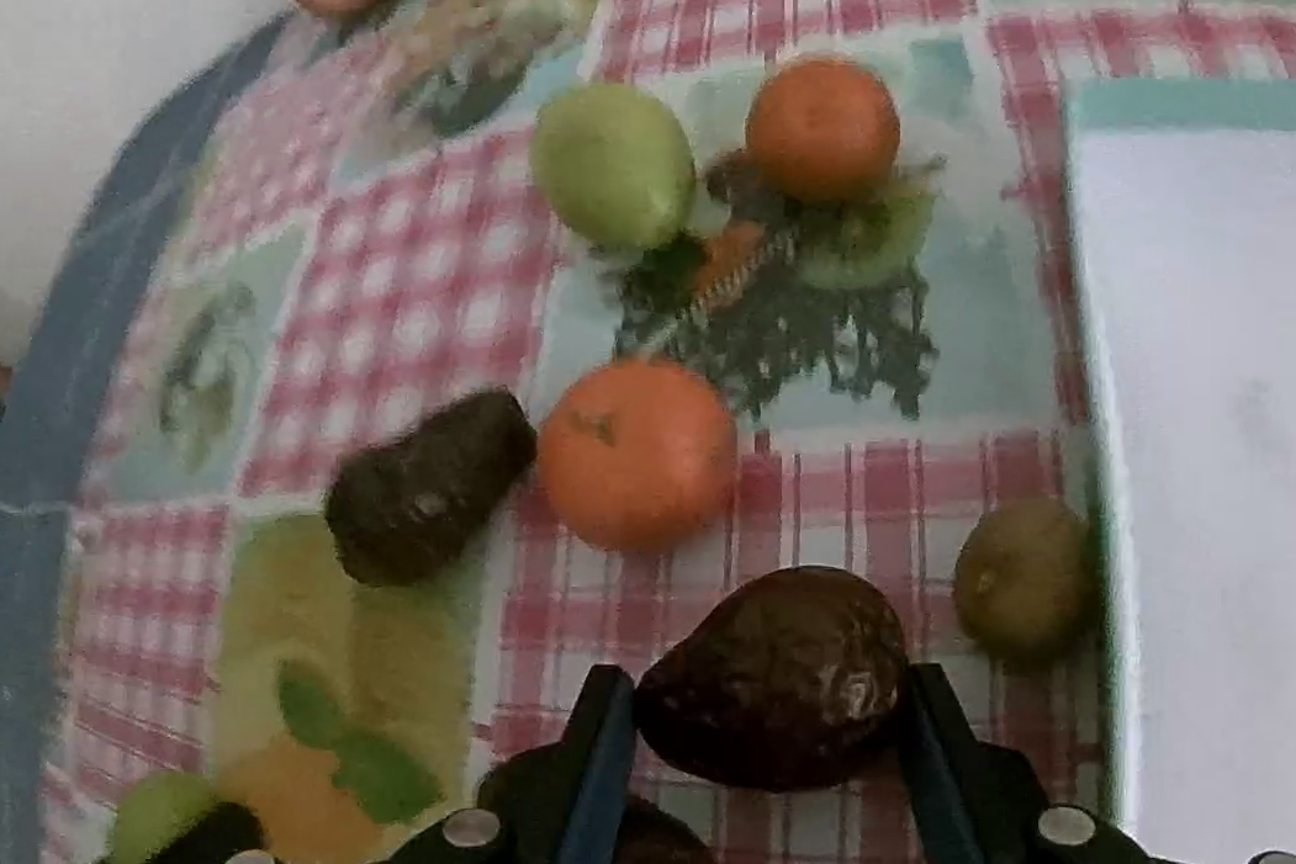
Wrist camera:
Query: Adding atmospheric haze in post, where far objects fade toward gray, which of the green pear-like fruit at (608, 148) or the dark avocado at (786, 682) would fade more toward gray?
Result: the green pear-like fruit
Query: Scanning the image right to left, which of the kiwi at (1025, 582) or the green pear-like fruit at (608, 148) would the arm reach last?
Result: the green pear-like fruit
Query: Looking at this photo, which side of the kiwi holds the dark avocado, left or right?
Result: left
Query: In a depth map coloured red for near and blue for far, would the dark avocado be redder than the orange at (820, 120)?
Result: yes
